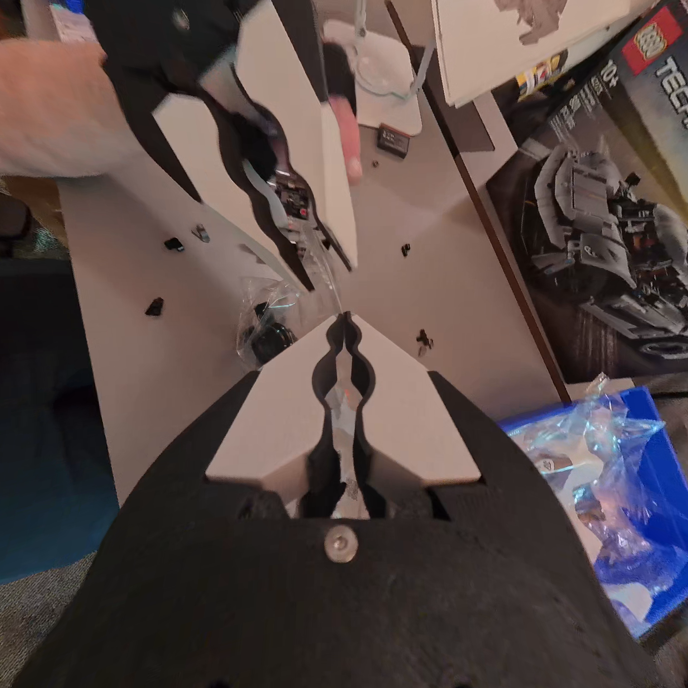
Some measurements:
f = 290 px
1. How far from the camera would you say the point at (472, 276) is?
The depth is 47 cm.
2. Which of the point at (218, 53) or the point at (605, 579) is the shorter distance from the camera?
Closer: the point at (218, 53)
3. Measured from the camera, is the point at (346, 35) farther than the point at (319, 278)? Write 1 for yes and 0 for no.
1
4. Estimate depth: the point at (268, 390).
Around 9 cm.
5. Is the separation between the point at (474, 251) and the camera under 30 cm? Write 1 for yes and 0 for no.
0
